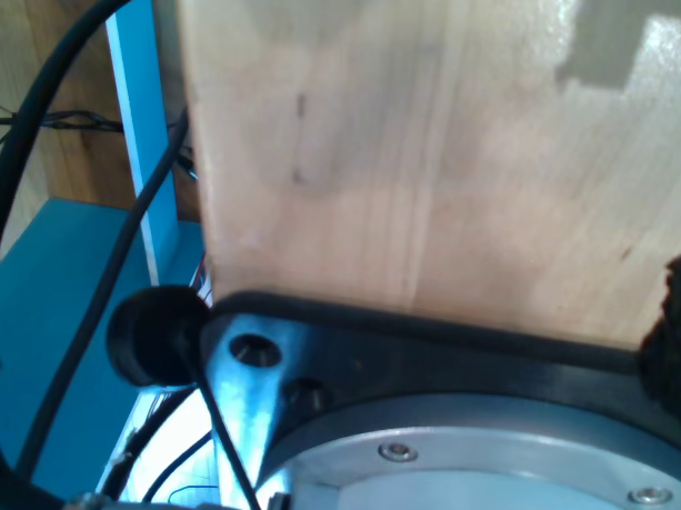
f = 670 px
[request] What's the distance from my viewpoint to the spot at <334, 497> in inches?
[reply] 6.1
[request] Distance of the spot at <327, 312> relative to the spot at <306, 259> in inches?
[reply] 0.6
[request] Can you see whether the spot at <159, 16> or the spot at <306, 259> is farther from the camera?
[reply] spot at <159, 16>
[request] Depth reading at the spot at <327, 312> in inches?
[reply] 5.7
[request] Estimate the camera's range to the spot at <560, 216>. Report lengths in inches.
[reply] 4.7
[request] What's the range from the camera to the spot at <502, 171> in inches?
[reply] 4.6
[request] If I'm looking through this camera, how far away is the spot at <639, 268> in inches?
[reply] 4.9
